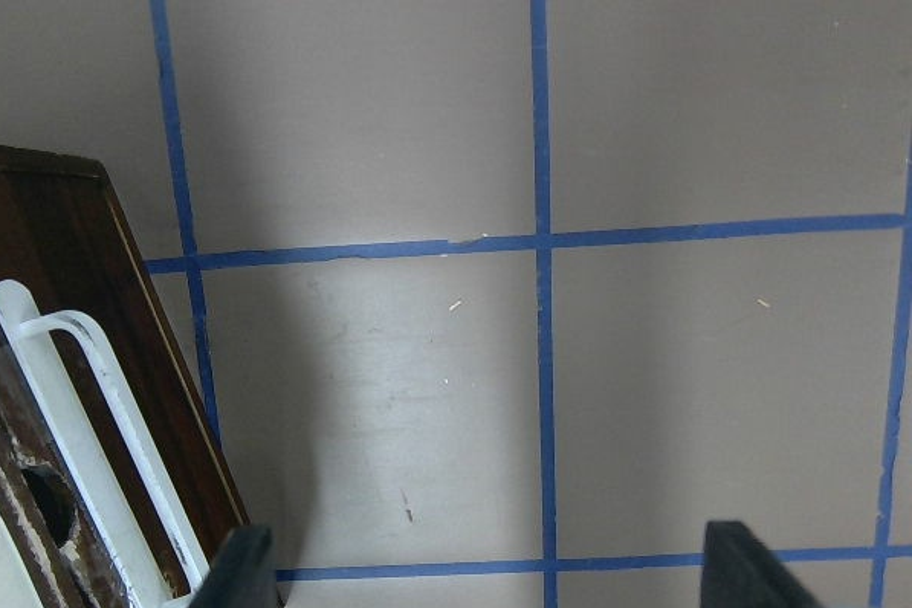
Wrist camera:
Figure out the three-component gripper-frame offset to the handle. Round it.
Left by 0.20 m, then up by 0.02 m, then forward by 0.17 m.
